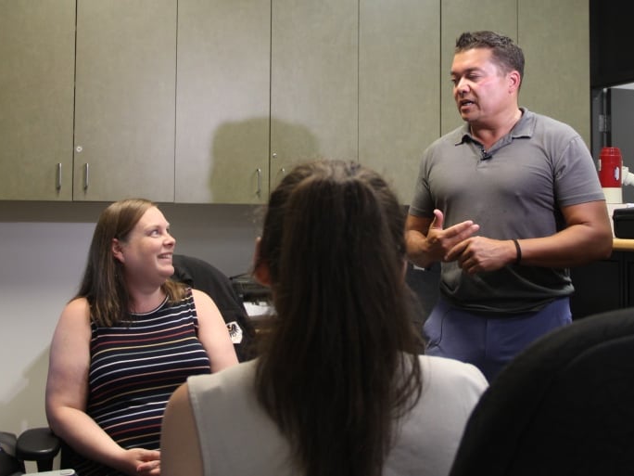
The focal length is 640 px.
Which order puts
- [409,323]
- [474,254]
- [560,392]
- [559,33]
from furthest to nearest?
1. [559,33]
2. [474,254]
3. [409,323]
4. [560,392]

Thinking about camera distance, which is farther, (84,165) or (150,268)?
(84,165)

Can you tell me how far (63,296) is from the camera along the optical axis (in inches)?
108

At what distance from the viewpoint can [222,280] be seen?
216 centimetres

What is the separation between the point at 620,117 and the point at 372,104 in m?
1.52

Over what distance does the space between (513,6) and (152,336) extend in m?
2.21

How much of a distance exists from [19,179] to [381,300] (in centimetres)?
199

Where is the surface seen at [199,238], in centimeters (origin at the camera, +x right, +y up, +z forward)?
(-53, 0, 290)

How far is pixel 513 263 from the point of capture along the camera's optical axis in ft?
5.52

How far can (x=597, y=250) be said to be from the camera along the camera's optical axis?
1.70 m

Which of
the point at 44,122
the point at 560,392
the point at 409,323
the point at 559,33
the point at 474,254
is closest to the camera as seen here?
the point at 560,392

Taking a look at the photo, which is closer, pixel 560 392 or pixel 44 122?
pixel 560 392

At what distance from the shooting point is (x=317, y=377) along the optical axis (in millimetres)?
737

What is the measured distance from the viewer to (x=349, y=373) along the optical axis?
0.73 m

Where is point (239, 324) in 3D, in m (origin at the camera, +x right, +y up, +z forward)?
(-0.26, -0.29, 2.14)

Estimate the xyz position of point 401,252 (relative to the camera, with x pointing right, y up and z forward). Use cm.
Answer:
(11, -2, 84)

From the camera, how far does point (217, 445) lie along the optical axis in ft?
2.32

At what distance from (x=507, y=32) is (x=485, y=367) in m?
1.77

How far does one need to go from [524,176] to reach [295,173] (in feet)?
3.55

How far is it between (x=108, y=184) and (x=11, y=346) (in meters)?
0.87

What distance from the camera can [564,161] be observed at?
68.1 inches

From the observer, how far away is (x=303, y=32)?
2.65m
